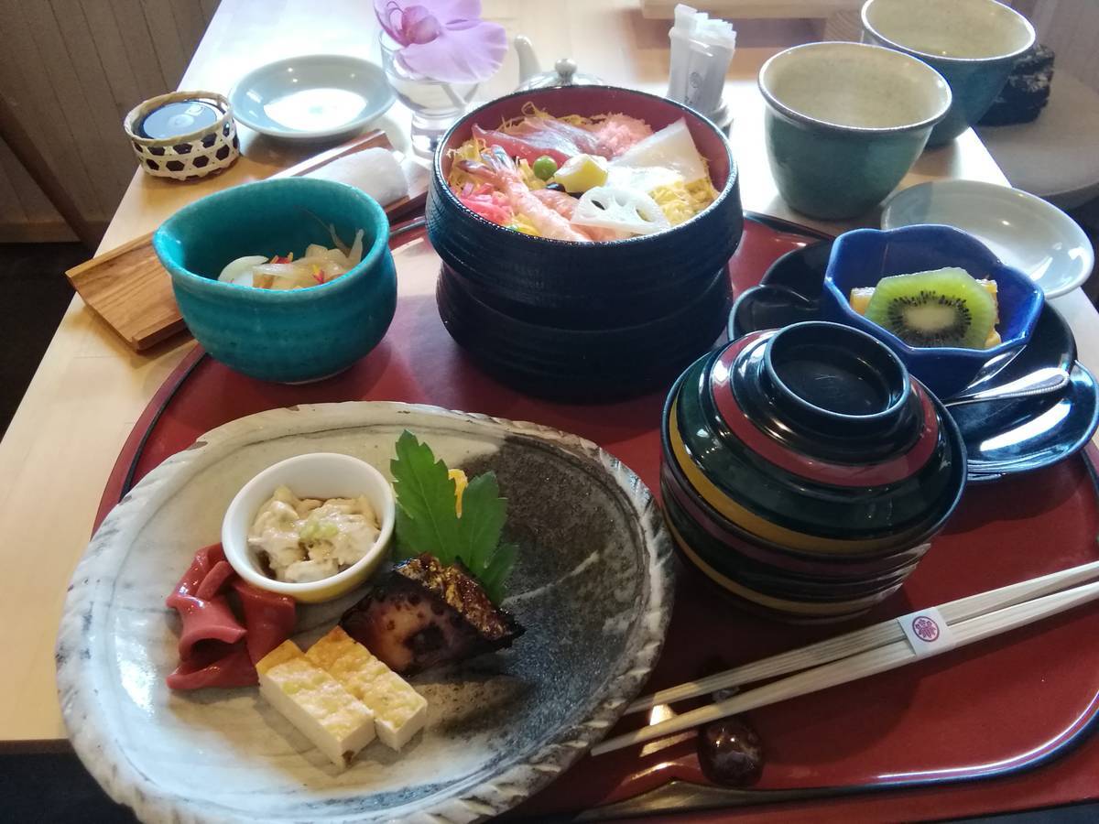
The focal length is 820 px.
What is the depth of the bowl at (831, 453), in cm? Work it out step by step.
Opposite edges: (659, 470), (966, 470)
Real size ~ 11.5 cm
Size in pixels = 966 - 659 = 307 px
Depth = focal length * real size / size in pixels = 820 * 11.5 / 307 = 30.7 cm
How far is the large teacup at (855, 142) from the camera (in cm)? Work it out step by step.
Opposite edges: (761, 96), (951, 96)
Real size ~ 11.5 cm
Size in pixels = 951 - 761 = 190 px
Depth = focal length * real size / size in pixels = 820 * 11.5 / 190 = 49.6 cm
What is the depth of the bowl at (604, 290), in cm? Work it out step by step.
Opposite edges: (425, 227), (743, 227)
Real size ~ 15.1 cm
Size in pixels = 743 - 425 = 318 px
Depth = focal length * real size / size in pixels = 820 * 15.1 / 318 = 38.9 cm
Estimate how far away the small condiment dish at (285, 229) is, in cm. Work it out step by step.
Opposite edges: (160, 262), (395, 264)
Real size ~ 11.1 cm
Size in pixels = sqrt((395 - 160)**2 + (264 - 262)**2) = 235 px
Depth = focal length * real size / size in pixels = 820 * 11.1 / 235 = 38.7 cm
